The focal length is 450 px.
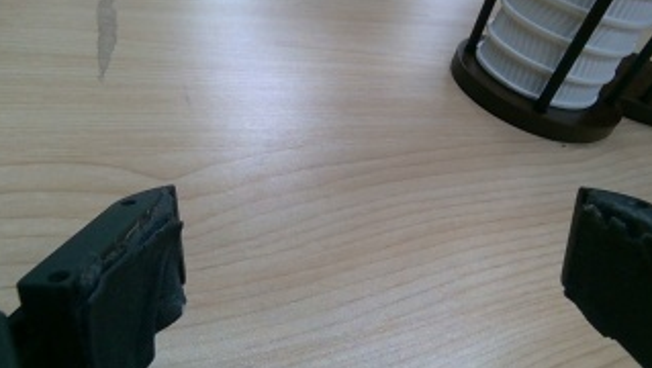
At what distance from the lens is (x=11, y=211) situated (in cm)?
13.8

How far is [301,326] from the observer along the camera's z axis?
0.430 ft

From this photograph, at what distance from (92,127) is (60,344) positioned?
133mm

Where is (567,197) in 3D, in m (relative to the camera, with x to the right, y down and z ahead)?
(0.116, 0.007, 0.212)

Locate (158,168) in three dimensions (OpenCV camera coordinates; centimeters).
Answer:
(-6.2, -0.6, 16.6)

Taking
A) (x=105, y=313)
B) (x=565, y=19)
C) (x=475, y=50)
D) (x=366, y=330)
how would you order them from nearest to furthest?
1. (x=105, y=313)
2. (x=366, y=330)
3. (x=565, y=19)
4. (x=475, y=50)

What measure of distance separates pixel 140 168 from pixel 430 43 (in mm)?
225

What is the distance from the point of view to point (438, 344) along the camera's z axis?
0.448 feet

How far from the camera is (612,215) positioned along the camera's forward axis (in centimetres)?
8.0

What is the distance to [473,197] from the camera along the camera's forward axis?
19.5 centimetres

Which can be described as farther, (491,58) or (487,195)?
(491,58)

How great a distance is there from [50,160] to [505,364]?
16.9 centimetres

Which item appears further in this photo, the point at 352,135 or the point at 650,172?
the point at 650,172

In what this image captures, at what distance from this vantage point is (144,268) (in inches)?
2.98

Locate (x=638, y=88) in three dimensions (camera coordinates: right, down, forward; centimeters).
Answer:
(21.5, -6.5, 30.4)

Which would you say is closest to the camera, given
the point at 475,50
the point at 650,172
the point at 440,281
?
the point at 440,281

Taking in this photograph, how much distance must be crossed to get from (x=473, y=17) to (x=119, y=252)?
1.226ft

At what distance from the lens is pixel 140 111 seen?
0.616ft

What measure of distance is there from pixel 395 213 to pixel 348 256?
0.032m

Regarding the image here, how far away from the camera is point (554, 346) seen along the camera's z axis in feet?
0.477

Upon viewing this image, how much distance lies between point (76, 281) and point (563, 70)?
0.242 meters

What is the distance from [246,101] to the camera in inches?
8.30

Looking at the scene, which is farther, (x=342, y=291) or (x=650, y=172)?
(x=650, y=172)
